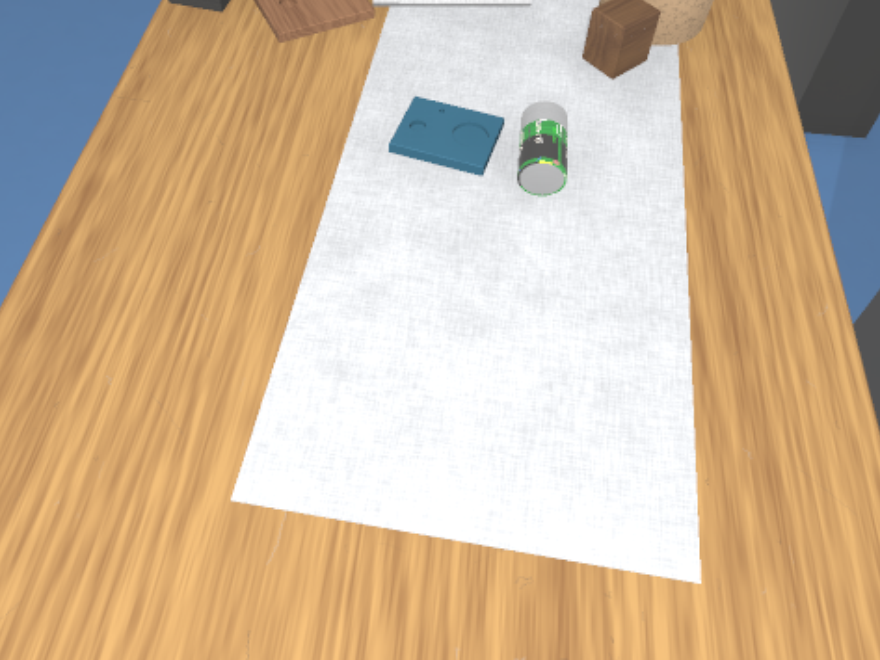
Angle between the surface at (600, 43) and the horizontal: 90°
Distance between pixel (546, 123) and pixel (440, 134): 0.076m
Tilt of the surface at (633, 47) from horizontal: 90°
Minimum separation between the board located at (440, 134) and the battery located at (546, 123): 0.014m
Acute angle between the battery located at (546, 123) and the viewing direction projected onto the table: 2°
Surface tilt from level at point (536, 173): 89°
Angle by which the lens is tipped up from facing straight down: 34°
